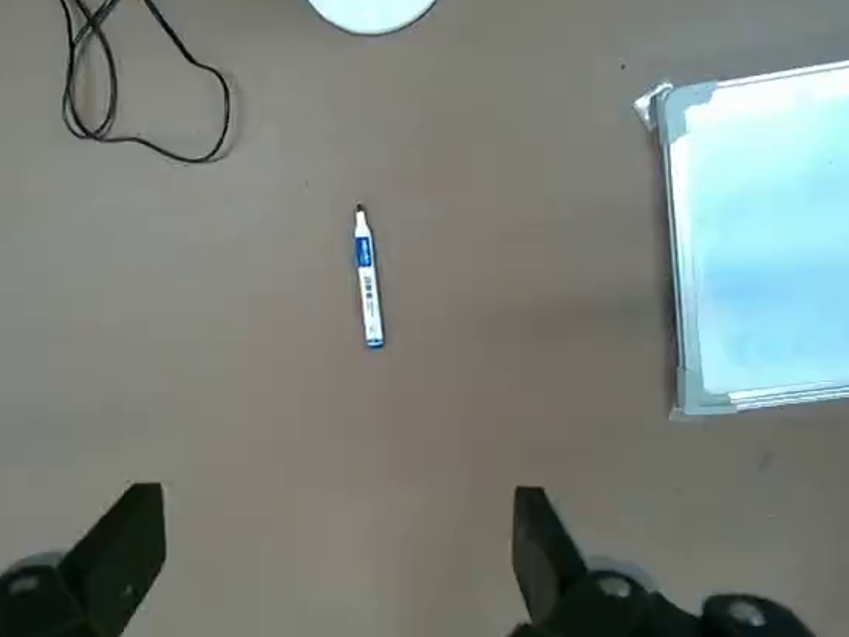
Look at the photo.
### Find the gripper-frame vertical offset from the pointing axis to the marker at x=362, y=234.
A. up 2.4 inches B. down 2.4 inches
A. up 2.4 inches

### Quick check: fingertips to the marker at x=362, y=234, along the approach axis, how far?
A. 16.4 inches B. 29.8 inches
A. 16.4 inches

